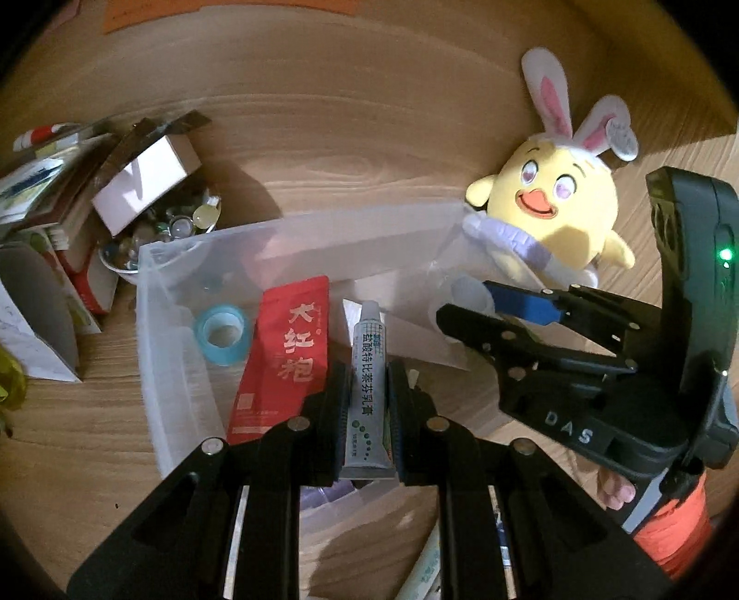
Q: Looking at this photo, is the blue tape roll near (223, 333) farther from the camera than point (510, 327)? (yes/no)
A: yes
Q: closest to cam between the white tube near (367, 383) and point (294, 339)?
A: Closer: the white tube near (367, 383)
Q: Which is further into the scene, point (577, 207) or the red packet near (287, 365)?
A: My answer is point (577, 207).
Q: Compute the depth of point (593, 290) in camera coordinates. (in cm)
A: Somewhere near 14.8 cm.
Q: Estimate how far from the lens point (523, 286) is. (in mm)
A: About 206 mm from the camera.
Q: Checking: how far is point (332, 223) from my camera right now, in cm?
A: About 18.2 cm from the camera.
